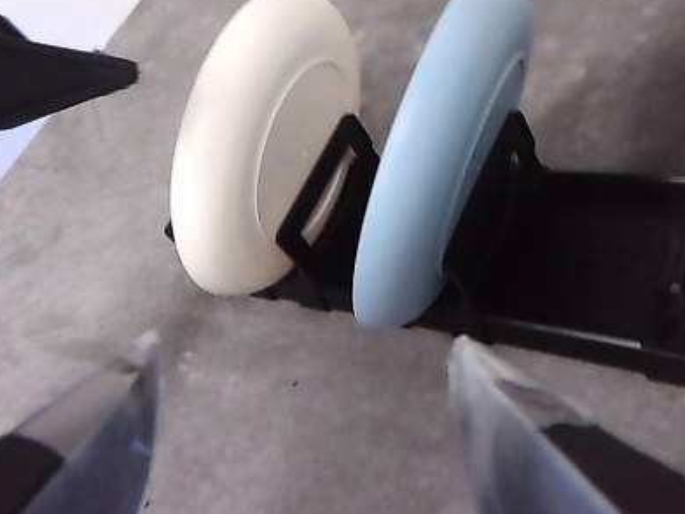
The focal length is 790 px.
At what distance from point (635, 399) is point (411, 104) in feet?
0.63

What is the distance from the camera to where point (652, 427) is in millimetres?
386

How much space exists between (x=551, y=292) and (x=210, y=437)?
0.767 feet

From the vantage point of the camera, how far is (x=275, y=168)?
1.512 ft

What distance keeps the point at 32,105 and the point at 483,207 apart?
0.779 ft

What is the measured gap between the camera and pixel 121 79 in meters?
0.41

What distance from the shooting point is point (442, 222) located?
361 mm

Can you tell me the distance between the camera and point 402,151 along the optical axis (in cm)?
32.0

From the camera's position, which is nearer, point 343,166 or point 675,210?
point 675,210

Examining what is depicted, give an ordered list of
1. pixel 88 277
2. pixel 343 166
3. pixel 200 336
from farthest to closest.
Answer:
pixel 88 277 > pixel 200 336 > pixel 343 166

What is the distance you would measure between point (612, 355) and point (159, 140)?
51.7 cm

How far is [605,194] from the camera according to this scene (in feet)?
1.51

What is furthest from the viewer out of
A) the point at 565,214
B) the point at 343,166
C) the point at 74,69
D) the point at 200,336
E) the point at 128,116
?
the point at 128,116

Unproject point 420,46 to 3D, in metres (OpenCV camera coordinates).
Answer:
(0.065, -0.176, 0.651)

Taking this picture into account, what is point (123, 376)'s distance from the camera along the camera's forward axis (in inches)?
4.45

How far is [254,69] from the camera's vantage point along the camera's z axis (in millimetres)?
414

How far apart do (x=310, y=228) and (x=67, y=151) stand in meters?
0.47

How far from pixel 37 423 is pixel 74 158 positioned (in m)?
0.80

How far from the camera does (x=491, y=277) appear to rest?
1.479 ft

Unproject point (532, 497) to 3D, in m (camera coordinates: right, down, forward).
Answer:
(0.024, 0.030, 0.103)

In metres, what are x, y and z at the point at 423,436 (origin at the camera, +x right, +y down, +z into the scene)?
(0.044, 0.098, 0.440)

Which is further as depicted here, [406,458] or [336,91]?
[336,91]

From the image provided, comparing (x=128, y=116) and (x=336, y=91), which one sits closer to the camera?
(x=336, y=91)
